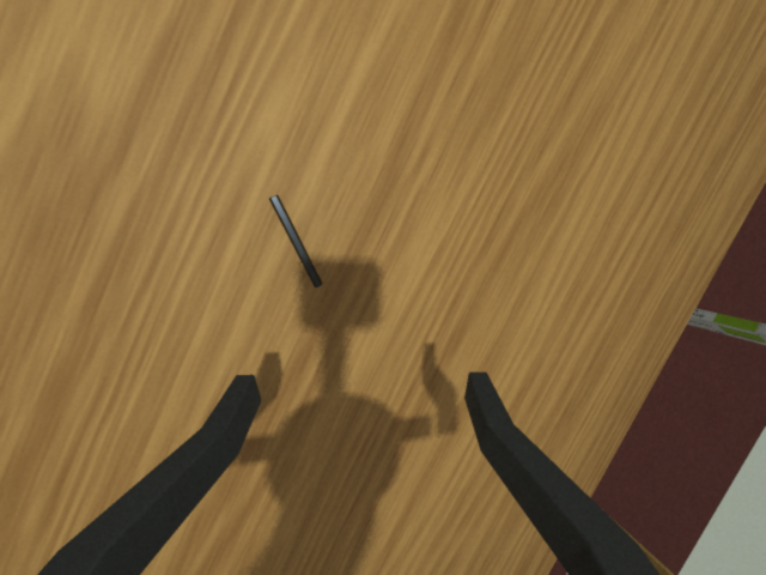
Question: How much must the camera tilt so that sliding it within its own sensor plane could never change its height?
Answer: Roughly 23°.

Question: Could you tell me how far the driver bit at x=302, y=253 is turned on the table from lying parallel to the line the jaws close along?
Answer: Roughly 68°.

